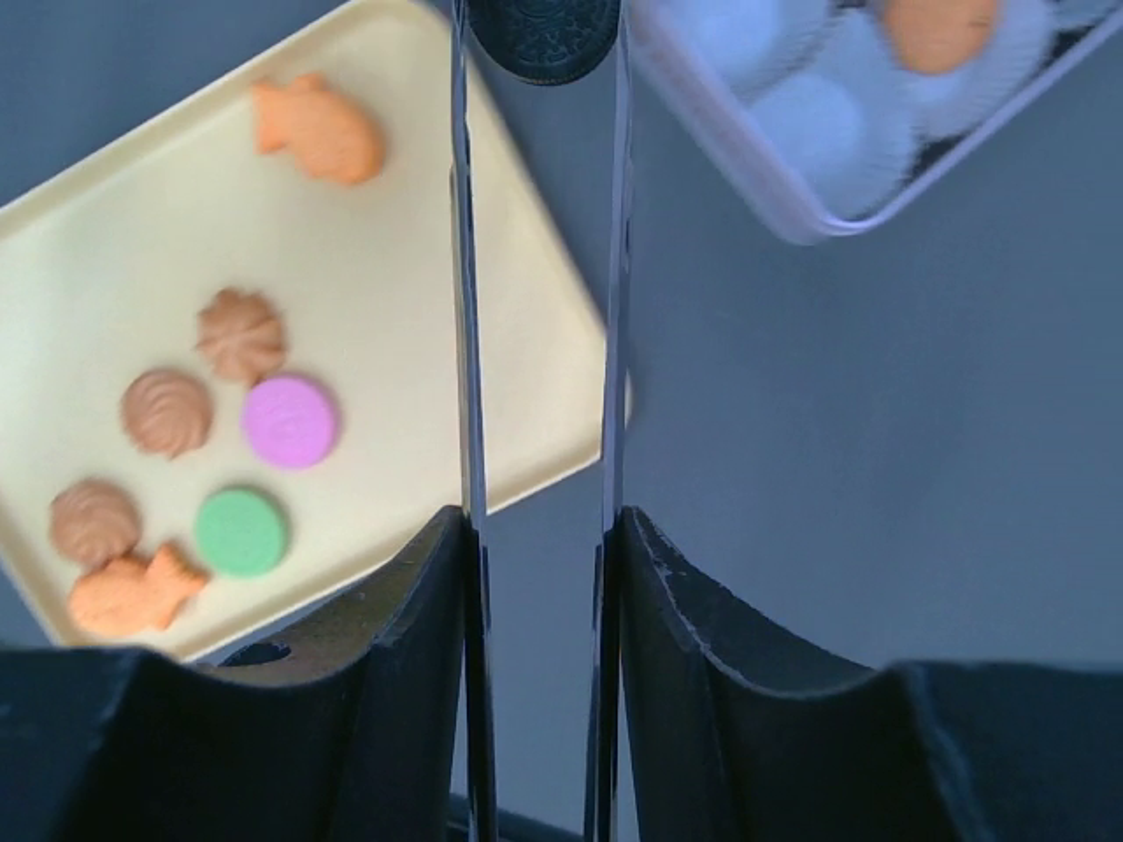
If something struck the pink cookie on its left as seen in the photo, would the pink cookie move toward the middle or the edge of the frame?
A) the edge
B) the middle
B
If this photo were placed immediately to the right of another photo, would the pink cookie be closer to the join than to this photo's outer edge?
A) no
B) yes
B
